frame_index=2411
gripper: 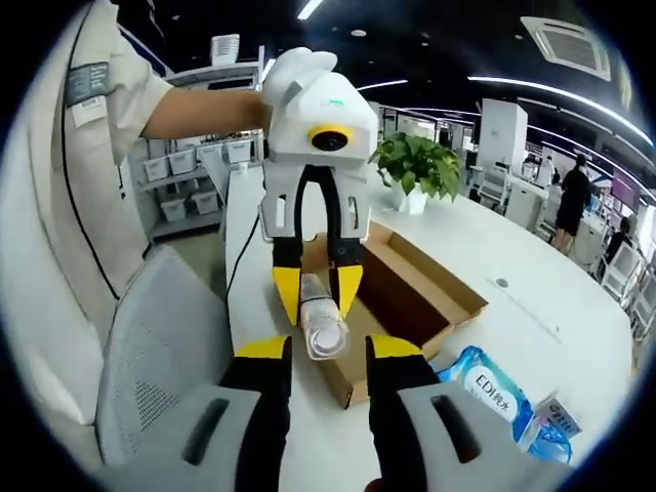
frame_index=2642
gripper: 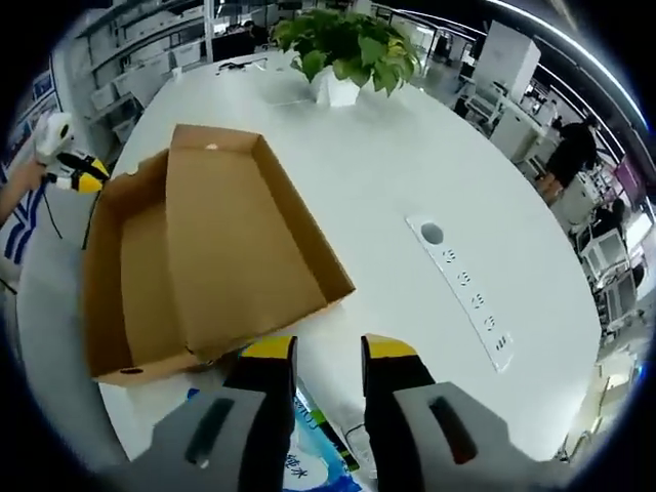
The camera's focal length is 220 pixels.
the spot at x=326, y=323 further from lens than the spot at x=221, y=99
no
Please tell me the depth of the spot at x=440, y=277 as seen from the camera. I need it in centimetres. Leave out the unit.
27.2
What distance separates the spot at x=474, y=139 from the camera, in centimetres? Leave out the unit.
54.0
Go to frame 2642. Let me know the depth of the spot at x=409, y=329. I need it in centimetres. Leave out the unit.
23.2
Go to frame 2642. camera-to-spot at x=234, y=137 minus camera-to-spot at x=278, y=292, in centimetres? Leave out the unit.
9.3
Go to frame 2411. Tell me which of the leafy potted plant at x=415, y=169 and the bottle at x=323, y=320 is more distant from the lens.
leafy potted plant
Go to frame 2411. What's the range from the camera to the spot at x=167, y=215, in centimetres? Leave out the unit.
206.9
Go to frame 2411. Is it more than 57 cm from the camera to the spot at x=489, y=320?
no
